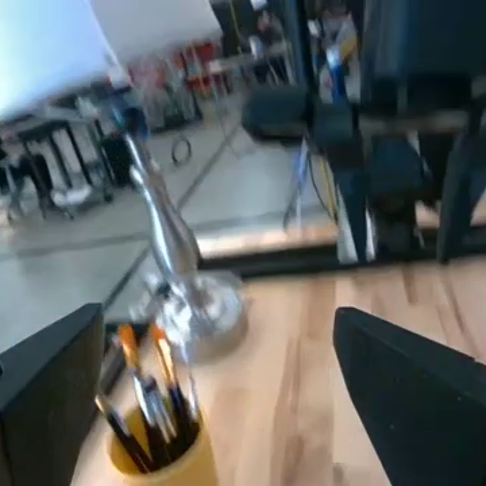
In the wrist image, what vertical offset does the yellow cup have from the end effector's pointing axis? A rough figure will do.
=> A correction of 20cm down.
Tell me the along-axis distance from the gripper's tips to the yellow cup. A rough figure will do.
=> Approximately 15cm.
